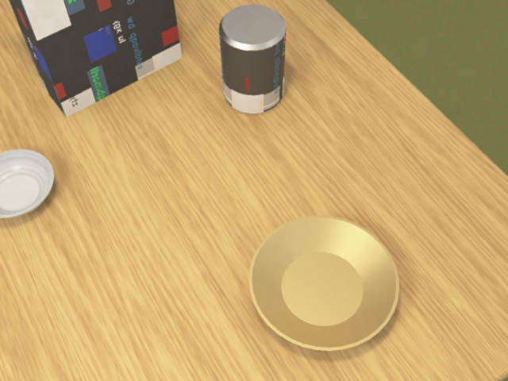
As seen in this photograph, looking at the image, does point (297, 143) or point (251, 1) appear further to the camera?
point (251, 1)

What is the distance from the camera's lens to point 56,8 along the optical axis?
65.4 centimetres

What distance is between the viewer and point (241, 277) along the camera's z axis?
25.27 inches

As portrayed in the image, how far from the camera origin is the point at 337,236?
652 millimetres

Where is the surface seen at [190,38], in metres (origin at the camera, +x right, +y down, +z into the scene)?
(-0.085, -0.202, 0.843)

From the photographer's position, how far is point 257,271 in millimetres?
623

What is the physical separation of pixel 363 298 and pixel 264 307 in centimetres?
10.0

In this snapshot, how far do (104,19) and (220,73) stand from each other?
0.17 metres

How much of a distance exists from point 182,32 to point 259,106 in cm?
18.2

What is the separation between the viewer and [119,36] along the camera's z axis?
732 millimetres

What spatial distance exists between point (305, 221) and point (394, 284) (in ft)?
0.36

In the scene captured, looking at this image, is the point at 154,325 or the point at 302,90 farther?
the point at 302,90

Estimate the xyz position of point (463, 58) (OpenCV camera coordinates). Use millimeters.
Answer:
(700, -442, 2121)

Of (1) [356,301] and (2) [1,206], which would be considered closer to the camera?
(1) [356,301]

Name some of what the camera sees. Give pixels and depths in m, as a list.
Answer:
- can [252,58]: 0.687 m
- plate [324,282]: 0.633 m

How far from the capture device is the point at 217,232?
67.2 cm

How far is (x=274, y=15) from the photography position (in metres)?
0.70

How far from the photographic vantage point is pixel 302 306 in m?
0.62
